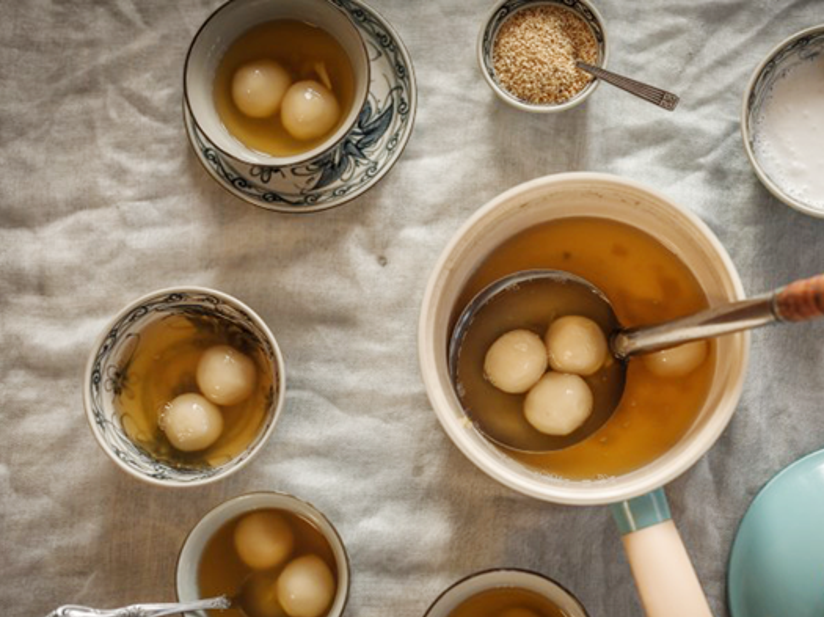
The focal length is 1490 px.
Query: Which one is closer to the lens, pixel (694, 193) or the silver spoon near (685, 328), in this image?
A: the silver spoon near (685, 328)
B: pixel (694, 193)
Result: A
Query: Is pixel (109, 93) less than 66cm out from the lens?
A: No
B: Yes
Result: A
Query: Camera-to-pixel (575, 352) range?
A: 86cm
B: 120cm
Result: A
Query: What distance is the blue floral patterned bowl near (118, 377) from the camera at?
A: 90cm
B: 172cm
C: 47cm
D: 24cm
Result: A
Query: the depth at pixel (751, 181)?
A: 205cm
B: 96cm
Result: B
